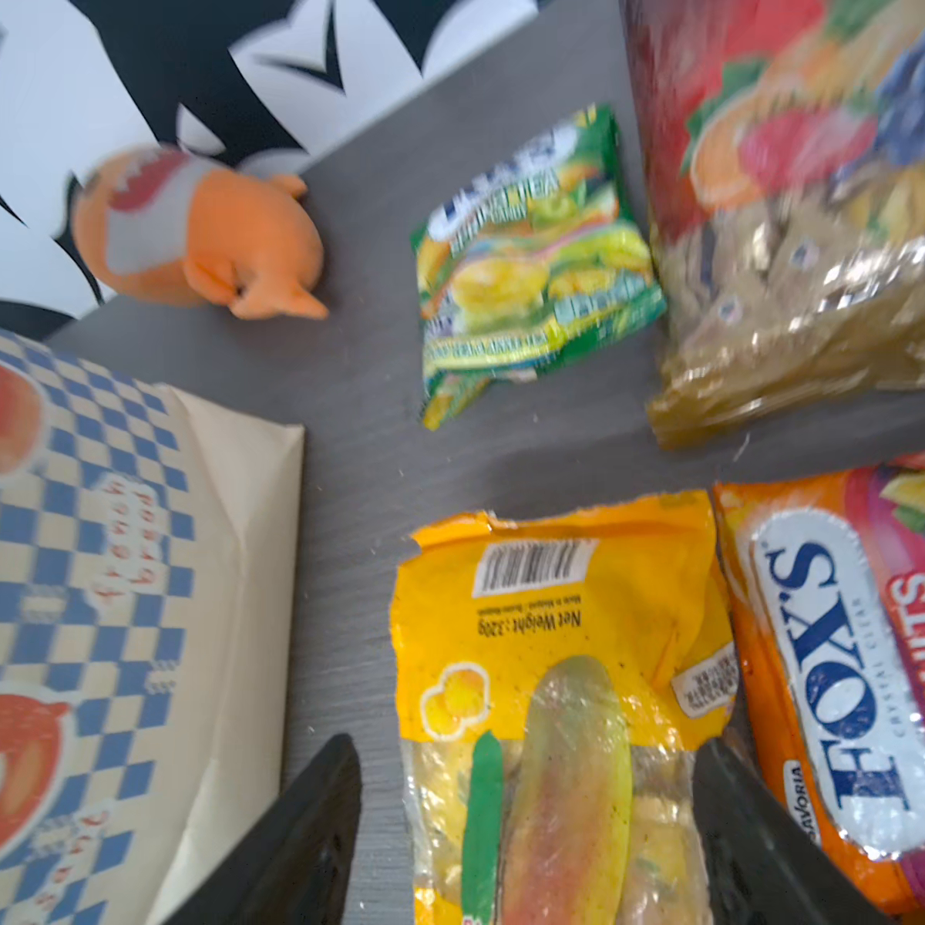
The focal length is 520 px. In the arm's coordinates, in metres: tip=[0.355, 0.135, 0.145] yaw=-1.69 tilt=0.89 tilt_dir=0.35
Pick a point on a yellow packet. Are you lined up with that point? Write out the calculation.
Yellow packet: pixel (560, 624)
Going straight down, the gripper lands at: (641, 718)
Error right in the picture ≈ -0.024 m
Error up in the picture ≈ 0.024 m
Picture right, in the arm's axes = (cos(yaw), sin(yaw)) = (cos(-1.69), sin(-1.69)) = (-0.119, -0.993)
Picture up, in the arm's axes = (-sin(yaw), cos(yaw)) = (0.993, -0.119)
Move = error right × picture right + error up × picture up = -0.024 × (-0.119, -0.993) + 0.024 × (0.993, -0.119) = (0.027, 0.021) m
Goal = tip + move = (0.355, 0.135) + (0.027, 0.021) = (0.382, 0.156) m
Length of the move = √(0.027² + 0.021²) = 0.034 m
Lined up (within 0.02 m)? 0.034 ≥ 0.02, so no
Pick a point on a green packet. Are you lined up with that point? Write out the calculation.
Green packet: pixel (539, 284)
Going straight down, the gripper lands at: (641, 718)
Error right in the picture ≈ -0.053 m
Error up in the picture ≈ 0.175 m
Picture right, in the arm's axes = (cos(yaw), sin(yaw)) = (cos(-1.69), sin(-1.69)) = (-0.119, -0.993)
Picture up, in the arm's axes = (-sin(yaw), cos(yaw)) = (0.993, -0.119)
Move = error right × picture right + error up × picture up = -0.053 × (-0.119, -0.993) + 0.175 × (0.993, -0.119) = (0.180, 0.032) m
Goal = tip + move = (0.355, 0.135) + (0.180, 0.032) = (0.535, 0.167) m
Length of the move = √(0.180² + 0.032²) = 0.183 m
Lined up (within 0.02 m)? 0.183 ≥ 0.02, so no
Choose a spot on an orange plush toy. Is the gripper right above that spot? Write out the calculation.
Orange plush toy: pixel (184, 229)
Going straight down, the gripper lands at: (641, 718)
Error right in the picture ≈ -0.280 m
Error up in the picture ≈ 0.253 m
Picture right, in the arm's axes = (cos(yaw), sin(yaw)) = (cos(-1.69), sin(-1.69)) = (-0.119, -0.993)
Picture up, in the arm's axes = (-sin(yaw), cos(yaw)) = (0.993, -0.119)
Move = error right × picture right + error up × picture up = -0.280 × (-0.119, -0.993) + 0.253 × (0.993, -0.119) = (0.285, 0.248) m
Goal = tip + move = (0.355, 0.135) + (0.285, 0.248) = (0.640, 0.383) m
Length of the move = √(0.285² + 0.248²) = 0.378 m
Lined up (within 0.02 m)? 0.378 ≥ 0.02, so no
